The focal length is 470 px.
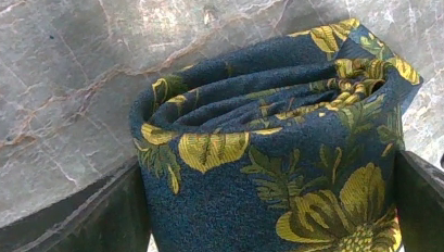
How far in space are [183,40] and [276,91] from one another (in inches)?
1.54

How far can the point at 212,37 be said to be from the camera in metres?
0.165

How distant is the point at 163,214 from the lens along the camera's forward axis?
0.408 ft

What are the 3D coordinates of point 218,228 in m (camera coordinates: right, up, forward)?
(0.000, -0.025, 0.118)

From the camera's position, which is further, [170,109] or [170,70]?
[170,70]

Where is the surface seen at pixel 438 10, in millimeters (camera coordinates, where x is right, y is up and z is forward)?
(101, 54, 206)

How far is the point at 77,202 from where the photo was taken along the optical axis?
107 millimetres

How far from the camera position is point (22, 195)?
0.155 meters

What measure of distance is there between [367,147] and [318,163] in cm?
1.5

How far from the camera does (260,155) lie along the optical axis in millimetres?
111

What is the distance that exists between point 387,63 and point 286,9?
4.9cm

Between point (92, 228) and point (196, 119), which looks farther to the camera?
point (196, 119)

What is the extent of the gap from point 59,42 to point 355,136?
92 mm

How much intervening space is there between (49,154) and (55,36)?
0.037 meters

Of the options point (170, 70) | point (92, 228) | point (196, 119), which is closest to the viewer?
point (92, 228)

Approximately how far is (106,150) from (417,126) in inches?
5.73

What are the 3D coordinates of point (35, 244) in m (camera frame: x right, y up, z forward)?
(-0.031, -0.020, 0.085)

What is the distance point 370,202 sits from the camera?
0.124m

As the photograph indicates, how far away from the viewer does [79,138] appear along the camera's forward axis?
0.157m

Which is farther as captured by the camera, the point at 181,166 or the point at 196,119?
the point at 196,119

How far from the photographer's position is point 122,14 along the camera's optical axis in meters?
0.152

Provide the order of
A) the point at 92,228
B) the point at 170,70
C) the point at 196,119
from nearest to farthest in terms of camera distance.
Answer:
1. the point at 92,228
2. the point at 196,119
3. the point at 170,70

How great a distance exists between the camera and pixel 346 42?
0.166m
